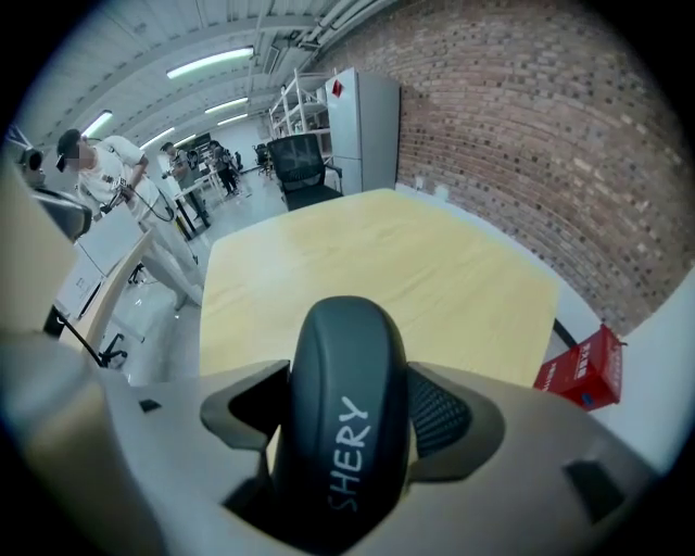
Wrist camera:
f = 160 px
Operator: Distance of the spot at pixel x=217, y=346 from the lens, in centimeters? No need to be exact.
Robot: 17
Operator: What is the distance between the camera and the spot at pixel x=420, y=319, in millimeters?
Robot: 189
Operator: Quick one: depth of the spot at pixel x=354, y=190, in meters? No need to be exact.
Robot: 1.62
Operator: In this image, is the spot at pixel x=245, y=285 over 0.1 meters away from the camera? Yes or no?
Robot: yes
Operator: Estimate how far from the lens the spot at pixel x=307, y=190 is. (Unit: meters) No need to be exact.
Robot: 1.41
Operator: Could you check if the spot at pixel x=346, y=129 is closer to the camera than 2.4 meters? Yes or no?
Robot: yes
